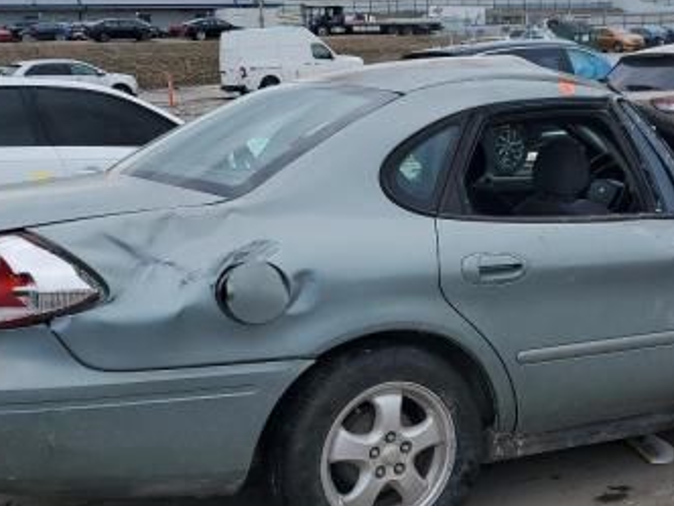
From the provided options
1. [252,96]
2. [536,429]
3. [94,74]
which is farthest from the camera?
[94,74]

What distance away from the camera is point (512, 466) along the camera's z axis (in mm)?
4274

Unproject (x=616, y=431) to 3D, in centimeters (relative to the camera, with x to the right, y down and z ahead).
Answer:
(99, 64, 377)

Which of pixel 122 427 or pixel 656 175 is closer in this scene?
pixel 122 427

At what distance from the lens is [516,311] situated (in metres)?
3.46

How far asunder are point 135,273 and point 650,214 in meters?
1.81

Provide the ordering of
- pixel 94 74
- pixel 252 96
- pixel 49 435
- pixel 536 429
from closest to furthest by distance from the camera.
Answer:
1. pixel 49 435
2. pixel 536 429
3. pixel 252 96
4. pixel 94 74

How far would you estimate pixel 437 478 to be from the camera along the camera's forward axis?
347cm

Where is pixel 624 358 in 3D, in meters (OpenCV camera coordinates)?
(0.99, 0.36, 3.65)

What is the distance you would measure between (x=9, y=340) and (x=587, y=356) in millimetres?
1812

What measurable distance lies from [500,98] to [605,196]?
1.84 feet

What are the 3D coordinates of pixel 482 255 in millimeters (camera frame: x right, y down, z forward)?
(460, 6, 3418)

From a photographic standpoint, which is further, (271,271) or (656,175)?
(656,175)

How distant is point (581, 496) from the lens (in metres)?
3.93

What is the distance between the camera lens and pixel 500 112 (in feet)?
12.1

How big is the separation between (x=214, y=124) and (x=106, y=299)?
1317 mm

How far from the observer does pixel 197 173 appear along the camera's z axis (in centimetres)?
376

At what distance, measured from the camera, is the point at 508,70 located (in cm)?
394

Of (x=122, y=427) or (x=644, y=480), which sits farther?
(x=644, y=480)

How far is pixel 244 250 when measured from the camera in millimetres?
3173

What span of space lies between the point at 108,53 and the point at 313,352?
4998 cm

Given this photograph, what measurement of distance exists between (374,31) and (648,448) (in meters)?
67.9

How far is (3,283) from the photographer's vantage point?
124 inches
